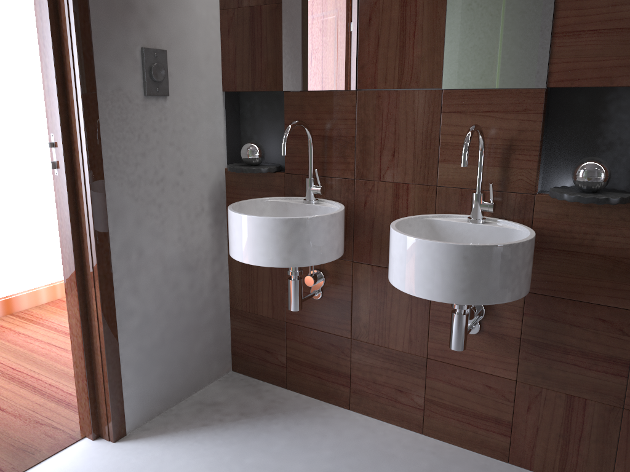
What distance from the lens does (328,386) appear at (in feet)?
7.45

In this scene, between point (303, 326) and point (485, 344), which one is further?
point (303, 326)

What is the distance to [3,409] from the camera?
7.32ft

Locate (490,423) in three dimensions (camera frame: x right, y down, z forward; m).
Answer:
(0.61, 0.66, 1.92)

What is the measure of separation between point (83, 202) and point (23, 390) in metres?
1.08

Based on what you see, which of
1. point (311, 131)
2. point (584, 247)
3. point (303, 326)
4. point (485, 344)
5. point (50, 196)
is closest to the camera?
point (584, 247)

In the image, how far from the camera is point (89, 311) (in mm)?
1927

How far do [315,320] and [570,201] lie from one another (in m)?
1.09

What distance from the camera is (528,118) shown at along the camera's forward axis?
1655 millimetres

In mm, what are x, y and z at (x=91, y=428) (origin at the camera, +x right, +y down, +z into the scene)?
(-828, 711, 2019)

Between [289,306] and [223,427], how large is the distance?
54cm

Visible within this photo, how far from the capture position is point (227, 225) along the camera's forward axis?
7.86 ft

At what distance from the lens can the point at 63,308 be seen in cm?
333

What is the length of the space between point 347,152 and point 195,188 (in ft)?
2.12

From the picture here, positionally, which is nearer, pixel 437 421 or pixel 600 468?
pixel 600 468

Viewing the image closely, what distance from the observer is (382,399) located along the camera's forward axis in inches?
84.2

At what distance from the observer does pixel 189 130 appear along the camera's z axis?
214 cm

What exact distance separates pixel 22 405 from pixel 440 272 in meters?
1.84

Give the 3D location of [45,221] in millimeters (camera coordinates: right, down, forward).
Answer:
(-1661, -89, 3367)

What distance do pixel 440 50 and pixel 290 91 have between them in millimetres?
600

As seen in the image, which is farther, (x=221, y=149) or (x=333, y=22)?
(x=221, y=149)

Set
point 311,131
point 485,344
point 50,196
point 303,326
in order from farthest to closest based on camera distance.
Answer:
point 50,196, point 303,326, point 311,131, point 485,344

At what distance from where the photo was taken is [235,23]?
2.16m
